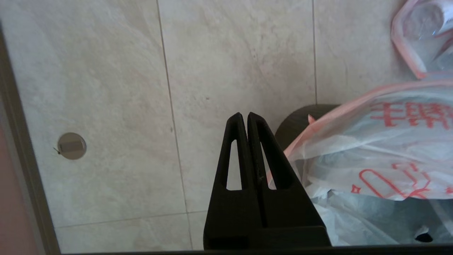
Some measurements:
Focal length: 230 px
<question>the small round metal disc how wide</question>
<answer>Approx. 6.0cm.</answer>
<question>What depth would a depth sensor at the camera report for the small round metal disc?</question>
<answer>Approx. 47.9cm.</answer>
